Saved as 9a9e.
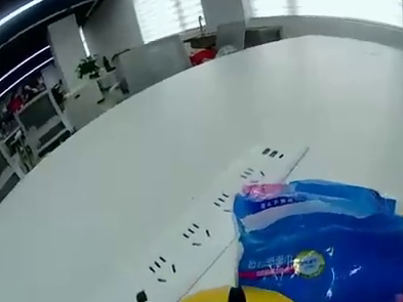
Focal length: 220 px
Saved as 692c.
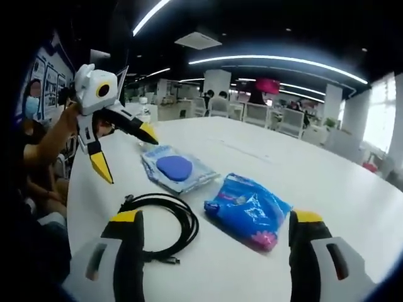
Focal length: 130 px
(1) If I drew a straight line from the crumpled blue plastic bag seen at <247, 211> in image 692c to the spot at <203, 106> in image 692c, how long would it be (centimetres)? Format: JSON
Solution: {"value_cm": 353.4}
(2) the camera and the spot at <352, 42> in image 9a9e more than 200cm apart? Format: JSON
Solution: {"value": false}
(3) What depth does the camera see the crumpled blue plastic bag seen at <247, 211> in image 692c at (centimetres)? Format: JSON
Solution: {"value_cm": 17.8}
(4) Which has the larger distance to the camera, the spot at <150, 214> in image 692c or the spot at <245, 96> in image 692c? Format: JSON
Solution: {"value": "spot at <245, 96> in image 692c"}
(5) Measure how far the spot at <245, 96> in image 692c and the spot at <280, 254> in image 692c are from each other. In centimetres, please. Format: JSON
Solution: {"value_cm": 399.1}
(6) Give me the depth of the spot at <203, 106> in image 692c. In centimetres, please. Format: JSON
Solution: {"value_cm": 343.0}
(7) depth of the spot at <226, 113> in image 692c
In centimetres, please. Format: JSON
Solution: {"value_cm": 301.3}
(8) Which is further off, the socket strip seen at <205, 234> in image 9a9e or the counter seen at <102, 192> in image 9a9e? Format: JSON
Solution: {"value": "counter"}
